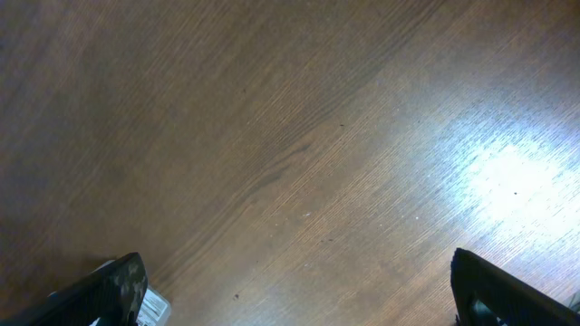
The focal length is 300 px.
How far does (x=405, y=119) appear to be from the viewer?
1.111ft

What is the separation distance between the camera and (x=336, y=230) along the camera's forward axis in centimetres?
37.3

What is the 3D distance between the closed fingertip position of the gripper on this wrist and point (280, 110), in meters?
0.268

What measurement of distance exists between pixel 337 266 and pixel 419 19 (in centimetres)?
30.8

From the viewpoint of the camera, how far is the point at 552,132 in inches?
13.04

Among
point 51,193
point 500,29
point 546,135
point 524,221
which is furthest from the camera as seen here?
point 51,193

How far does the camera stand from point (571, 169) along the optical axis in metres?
0.339

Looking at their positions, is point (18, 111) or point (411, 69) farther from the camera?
point (18, 111)

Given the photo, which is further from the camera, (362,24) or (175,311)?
(175,311)

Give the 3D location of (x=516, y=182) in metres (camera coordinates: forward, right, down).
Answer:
(0.346, 0.272, 0.024)

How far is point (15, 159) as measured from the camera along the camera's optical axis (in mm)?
383

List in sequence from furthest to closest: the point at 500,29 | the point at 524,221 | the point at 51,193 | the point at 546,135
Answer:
the point at 51,193 → the point at 524,221 → the point at 546,135 → the point at 500,29

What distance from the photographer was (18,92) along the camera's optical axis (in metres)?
0.364

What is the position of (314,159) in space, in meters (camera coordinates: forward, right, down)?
(0.355, 0.032, -0.003)

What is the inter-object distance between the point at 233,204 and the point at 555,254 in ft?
1.336

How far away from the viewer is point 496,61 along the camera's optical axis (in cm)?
31.9

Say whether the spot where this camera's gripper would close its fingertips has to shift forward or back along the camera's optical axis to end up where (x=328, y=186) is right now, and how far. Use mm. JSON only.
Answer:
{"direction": "forward", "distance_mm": 266}

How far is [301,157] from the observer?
356 mm

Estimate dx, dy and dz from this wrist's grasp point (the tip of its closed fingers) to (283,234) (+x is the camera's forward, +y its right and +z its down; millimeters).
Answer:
(283, -5, 58)

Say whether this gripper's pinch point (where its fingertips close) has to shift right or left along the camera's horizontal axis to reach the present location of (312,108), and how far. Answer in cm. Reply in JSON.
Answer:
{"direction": "right", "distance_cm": 2.9}

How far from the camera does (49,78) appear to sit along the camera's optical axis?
35.8 centimetres

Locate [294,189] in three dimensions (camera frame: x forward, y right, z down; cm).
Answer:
(36.5, 0.8, 3.4)

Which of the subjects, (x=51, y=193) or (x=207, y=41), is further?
(x=51, y=193)

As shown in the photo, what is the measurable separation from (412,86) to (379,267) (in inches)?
9.01

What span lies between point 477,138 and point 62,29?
0.504 m

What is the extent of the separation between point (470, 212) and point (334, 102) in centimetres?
21.5

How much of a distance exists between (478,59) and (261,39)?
24.0 centimetres
